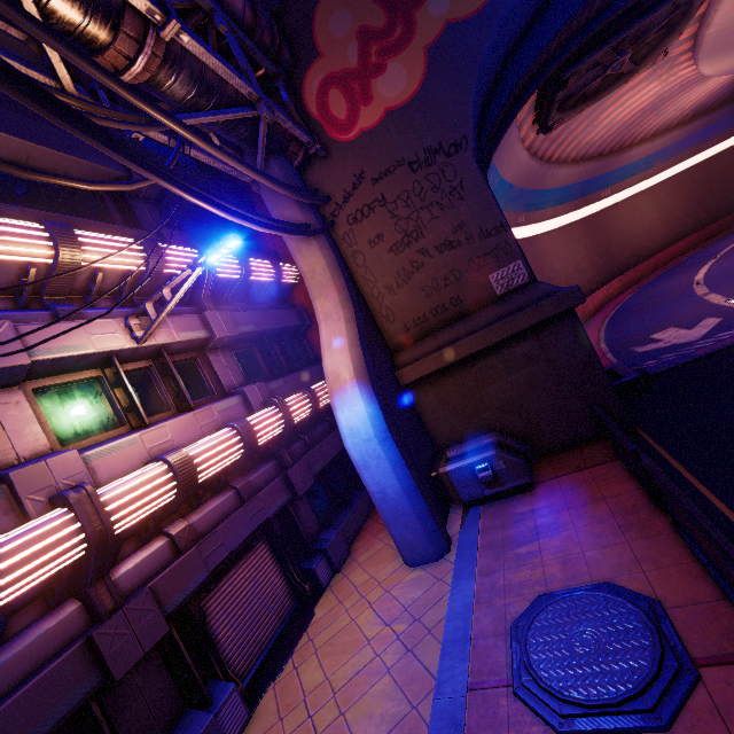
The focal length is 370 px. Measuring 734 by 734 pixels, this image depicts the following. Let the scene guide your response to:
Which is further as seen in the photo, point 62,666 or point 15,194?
point 15,194

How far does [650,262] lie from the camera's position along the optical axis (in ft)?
117

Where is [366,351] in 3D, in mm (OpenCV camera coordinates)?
(-14, -383, 9086)

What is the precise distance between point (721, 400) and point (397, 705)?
32.5 ft

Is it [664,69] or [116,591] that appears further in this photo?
[664,69]

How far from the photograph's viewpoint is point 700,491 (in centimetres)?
658

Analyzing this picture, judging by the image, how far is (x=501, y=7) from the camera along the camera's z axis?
9.17 m

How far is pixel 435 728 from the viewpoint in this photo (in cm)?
468

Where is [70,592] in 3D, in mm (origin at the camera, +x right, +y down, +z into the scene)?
(-4355, 3310, 5391)

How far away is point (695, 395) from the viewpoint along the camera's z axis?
9.84m

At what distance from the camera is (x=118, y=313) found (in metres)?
7.89

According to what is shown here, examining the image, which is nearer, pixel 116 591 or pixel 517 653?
pixel 517 653

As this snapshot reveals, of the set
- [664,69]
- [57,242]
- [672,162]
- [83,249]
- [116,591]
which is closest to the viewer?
[116,591]

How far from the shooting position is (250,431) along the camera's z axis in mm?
8383

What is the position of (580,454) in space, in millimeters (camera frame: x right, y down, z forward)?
(5478, 2247, 9398)

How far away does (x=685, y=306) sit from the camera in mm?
18609

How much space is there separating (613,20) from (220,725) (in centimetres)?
2208

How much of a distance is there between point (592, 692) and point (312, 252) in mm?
9952

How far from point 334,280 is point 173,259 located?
3937 millimetres

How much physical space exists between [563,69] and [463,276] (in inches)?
390

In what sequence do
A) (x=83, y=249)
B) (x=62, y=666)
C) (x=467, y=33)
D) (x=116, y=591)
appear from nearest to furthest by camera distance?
(x=62, y=666), (x=116, y=591), (x=83, y=249), (x=467, y=33)

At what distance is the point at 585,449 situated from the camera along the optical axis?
9.56 metres

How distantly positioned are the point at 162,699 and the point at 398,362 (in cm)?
878
